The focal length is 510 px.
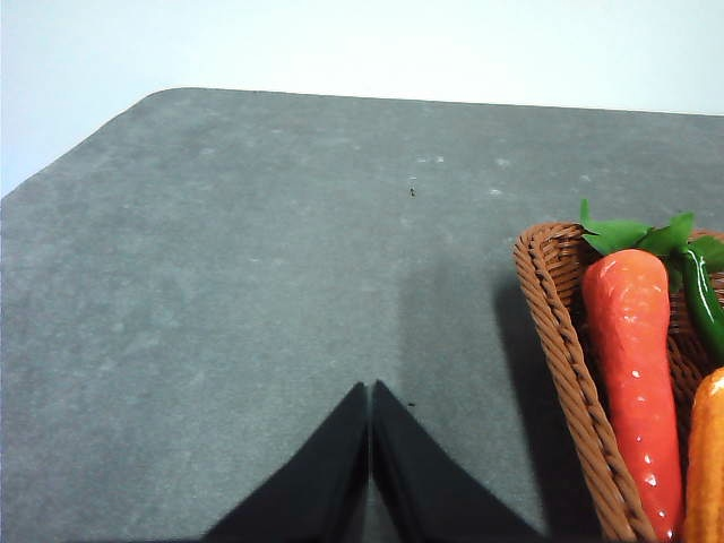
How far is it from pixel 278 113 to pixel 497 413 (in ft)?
1.703

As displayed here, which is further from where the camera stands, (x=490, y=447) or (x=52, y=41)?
(x=52, y=41)

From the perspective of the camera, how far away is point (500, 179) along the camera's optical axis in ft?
1.715

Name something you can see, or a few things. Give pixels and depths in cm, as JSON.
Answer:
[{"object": "green pepper", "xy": [703, 299], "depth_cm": 28.1}]

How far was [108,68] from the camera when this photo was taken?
2.371 feet

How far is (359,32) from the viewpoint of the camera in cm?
68.3

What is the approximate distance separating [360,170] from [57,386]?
1.107 feet

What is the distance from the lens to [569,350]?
218mm

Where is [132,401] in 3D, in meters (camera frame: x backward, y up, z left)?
(-0.270, -0.068, 0.127)

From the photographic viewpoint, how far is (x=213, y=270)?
14.50 inches

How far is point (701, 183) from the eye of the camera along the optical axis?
1.741ft

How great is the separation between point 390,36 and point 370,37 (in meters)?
0.027

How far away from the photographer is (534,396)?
28.5 centimetres

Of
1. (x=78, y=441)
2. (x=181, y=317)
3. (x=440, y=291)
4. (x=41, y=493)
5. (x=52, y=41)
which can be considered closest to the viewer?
(x=41, y=493)

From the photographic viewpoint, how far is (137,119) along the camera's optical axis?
2.053 ft

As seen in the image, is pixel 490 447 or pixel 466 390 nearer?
pixel 490 447

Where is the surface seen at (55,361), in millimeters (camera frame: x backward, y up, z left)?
(-290, -51, 180)

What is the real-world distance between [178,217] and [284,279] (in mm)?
128
